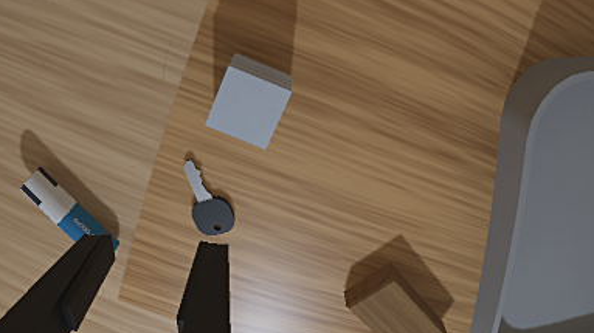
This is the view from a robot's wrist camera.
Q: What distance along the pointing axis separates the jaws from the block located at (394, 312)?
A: That'd be 121 millimetres.
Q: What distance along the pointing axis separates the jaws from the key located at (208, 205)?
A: That'd be 132 millimetres.
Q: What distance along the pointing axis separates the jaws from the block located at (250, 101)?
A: That'd be 105 millimetres.
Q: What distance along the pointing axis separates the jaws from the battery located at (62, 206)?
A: That'd be 120 millimetres.
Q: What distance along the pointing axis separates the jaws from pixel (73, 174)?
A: That'd be 135 millimetres.
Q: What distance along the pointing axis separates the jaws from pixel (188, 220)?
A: That'd be 136 millimetres.
